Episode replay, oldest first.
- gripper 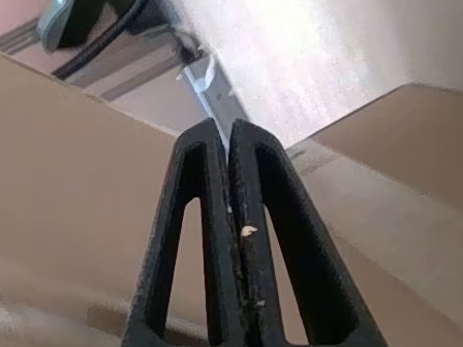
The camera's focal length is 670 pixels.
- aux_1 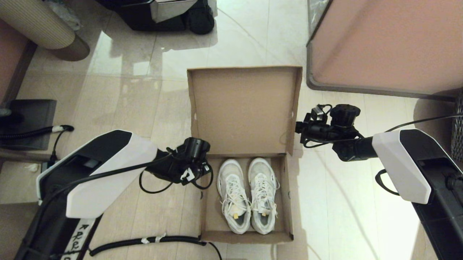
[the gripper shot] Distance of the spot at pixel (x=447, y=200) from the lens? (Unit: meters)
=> 0.265
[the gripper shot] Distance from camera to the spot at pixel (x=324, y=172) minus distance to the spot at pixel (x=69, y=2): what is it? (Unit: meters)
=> -0.793
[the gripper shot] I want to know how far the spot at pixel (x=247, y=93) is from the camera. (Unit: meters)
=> 0.868
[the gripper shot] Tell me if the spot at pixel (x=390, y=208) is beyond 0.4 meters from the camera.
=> No
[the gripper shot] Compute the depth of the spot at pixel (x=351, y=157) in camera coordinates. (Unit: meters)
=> 0.335
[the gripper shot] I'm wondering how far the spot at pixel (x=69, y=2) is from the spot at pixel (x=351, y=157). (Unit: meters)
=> 0.904
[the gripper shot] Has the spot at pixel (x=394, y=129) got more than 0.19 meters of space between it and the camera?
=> Yes
